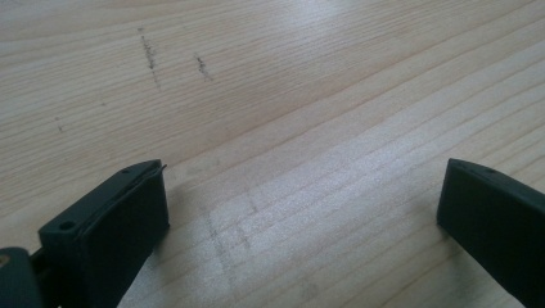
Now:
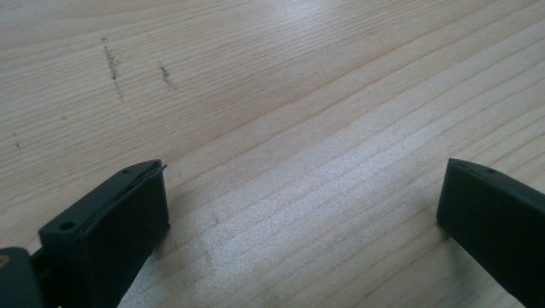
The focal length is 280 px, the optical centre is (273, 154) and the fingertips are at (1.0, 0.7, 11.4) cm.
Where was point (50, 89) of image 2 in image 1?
[90, 76]
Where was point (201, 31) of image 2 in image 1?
[235, 24]
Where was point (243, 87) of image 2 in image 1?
[278, 80]
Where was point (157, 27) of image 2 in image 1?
[192, 19]
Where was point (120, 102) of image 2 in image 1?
[157, 90]
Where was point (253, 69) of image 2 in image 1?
[288, 63]
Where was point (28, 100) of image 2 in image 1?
[69, 86]
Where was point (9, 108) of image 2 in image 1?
[51, 93]
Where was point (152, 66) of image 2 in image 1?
[188, 56]
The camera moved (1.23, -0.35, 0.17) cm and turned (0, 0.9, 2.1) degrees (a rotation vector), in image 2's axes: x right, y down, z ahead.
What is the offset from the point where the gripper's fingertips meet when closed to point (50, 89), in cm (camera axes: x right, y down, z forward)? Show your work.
Match in image 1: (90, 76)
Lens distortion: small
With the camera's turn undone = (90, 76) rotated by (0, -0.9, -2.1) degrees = (81, 82)
Disparity in x = 81 - 50 = 31 px
Pixels from centre = 81 - 273 = -192 px
Depth = (focal length * move right - pixels from centre * move ahead) / disparity = (280 * 1.23 - (-192) * 0.17) / 31 = (344.4 - (-32.64)) / 31 = 377.04 / 31 = 12.2 cm
Right of the camera = (x - centre x) * depth / focal length = (50 - 273) * 12.2 / 280 = -9.7 cm
Down from the camera = (y - centre y) * depth / focal length = (89 - 154) * 12.2 / 280 = -2.8 cm
From the fingertips = (right, down, depth) - fingertips = (-9.7, -2.8, 12.2) - (1.0, 0.7, 11.4) = (-10.7, -3.5, 0.8) cm
Between the fingers? no
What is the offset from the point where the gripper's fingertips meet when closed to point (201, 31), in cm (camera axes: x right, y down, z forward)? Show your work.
Match in image 1: (235, 24)
Lens distortion: small
With the camera's turn undone = (235, 24) rotated by (0, -0.9, -2.1) degrees = (226, 25)
Disparity in x = 226 - 201 = 25 px
Pixels from centre = 226 - 273 = -47 px
Depth = (focal length * move right - pixels from centre * move ahead) / disparity = (280 * 1.23 - (-47) * 0.17) / 25 = (344.4 - (-7.99)) / 25 = 352.39 / 25 = 14.1 cm
Right of the camera = (x - centre x) * depth / focal length = (201 - 273) * 14.1 / 280 = -3.6 cm
Down from the camera = (y - centre y) * depth / focal length = (31 - 154) * 14.1 / 280 = -6.2 cm
From the fingertips = (right, down, depth) - fingertips = (-3.6, -6.2, 14.1) - (1.0, 0.7, 11.4) = (-4.6, -6.9, 2.7) cm
Between the fingers? no
